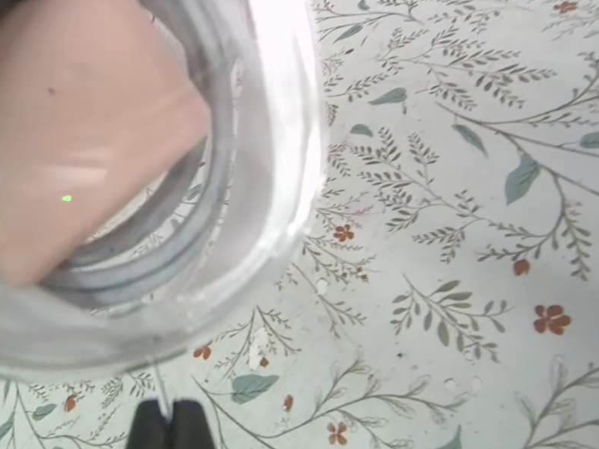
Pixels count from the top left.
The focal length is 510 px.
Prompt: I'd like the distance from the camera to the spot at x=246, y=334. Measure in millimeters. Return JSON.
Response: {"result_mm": 371}

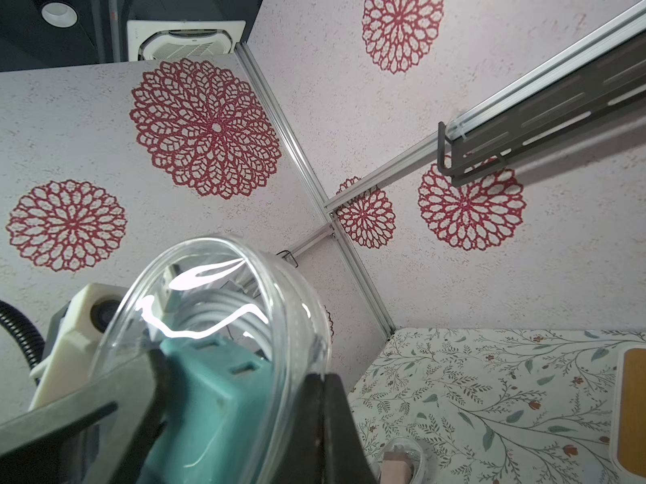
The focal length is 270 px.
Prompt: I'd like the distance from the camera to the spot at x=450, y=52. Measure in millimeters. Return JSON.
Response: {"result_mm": 474}

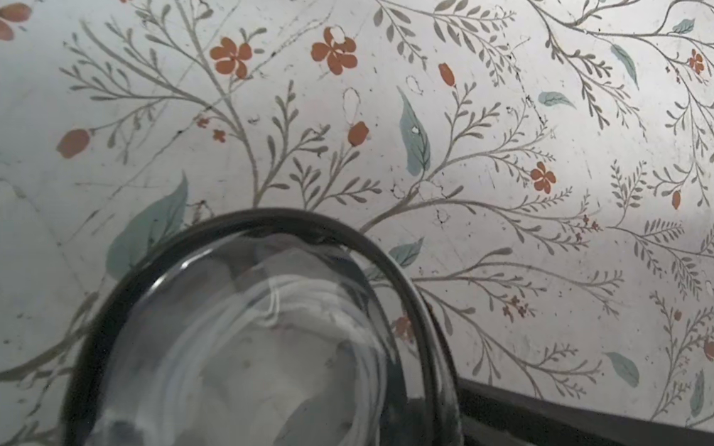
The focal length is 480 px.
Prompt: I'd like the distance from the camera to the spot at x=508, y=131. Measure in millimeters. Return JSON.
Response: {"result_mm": 198}

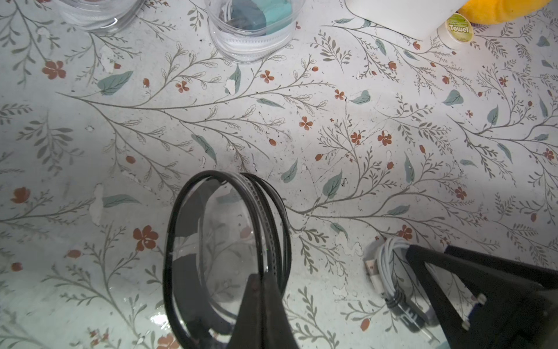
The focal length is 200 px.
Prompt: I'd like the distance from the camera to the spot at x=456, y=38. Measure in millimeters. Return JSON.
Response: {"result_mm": 254}

